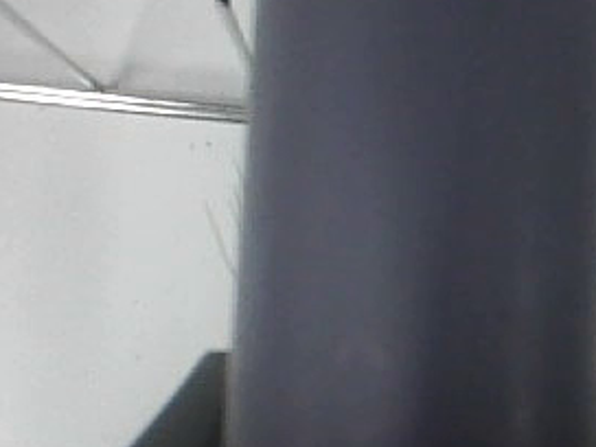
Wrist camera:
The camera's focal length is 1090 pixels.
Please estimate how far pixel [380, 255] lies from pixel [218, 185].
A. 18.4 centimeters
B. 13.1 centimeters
A. 18.4 centimeters

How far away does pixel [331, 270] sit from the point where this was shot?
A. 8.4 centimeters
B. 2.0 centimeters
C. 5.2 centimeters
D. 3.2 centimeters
A. 8.4 centimeters

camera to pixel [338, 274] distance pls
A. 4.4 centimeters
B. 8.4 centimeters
B. 8.4 centimeters

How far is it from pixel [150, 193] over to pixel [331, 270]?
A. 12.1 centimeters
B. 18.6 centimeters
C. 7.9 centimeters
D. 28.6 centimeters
B. 18.6 centimeters

